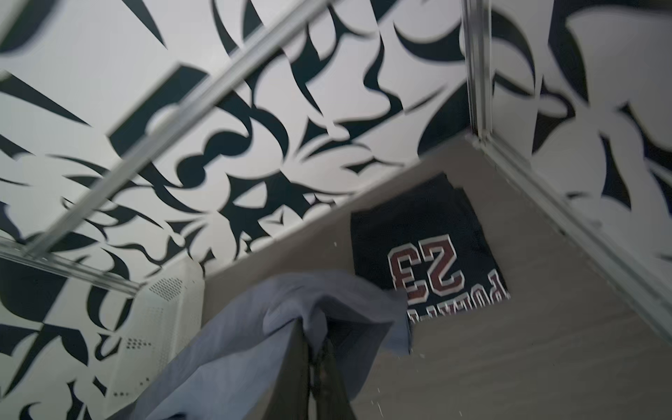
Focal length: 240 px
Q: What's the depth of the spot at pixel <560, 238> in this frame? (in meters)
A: 0.391 m
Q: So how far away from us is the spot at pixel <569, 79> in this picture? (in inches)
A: 13.1 in
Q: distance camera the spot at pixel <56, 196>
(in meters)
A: 0.550 m
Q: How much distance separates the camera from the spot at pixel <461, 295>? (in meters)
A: 0.414 m
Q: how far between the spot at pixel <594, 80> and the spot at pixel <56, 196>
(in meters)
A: 1.019 m
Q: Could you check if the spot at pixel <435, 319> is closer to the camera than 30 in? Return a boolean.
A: true
